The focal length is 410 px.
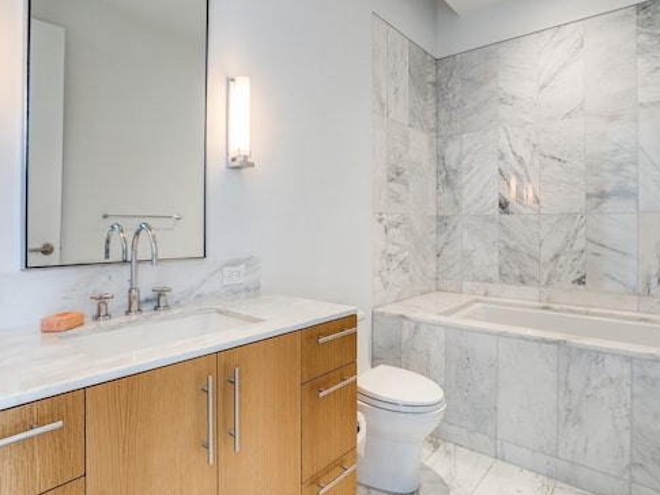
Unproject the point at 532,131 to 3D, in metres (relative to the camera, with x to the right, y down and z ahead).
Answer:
(1.51, -0.87, 2.89)

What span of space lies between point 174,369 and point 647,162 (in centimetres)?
288

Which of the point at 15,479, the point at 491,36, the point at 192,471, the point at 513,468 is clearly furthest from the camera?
the point at 491,36

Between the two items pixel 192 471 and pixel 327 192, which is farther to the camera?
pixel 327 192

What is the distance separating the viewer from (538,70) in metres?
2.83

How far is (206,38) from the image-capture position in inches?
68.1

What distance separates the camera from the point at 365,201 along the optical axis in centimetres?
265

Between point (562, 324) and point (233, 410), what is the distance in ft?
7.74

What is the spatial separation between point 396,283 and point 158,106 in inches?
76.7

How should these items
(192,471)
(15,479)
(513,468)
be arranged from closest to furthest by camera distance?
(15,479)
(192,471)
(513,468)

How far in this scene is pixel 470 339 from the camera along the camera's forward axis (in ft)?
7.73

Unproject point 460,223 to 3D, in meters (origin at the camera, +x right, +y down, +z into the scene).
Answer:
(1.08, -0.20, 3.30)

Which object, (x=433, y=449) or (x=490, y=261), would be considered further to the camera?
(x=490, y=261)

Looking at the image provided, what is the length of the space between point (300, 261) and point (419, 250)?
1.35 m

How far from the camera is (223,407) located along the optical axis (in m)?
1.21

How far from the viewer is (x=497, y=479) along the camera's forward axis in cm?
211

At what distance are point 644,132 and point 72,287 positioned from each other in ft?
10.3

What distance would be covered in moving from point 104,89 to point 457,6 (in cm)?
271

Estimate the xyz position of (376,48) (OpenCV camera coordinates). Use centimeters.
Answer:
(32, -136, 268)

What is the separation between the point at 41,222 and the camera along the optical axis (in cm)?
137

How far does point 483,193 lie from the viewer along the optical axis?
316cm

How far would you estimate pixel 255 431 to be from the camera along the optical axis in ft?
4.25

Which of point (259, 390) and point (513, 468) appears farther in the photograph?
point (513, 468)
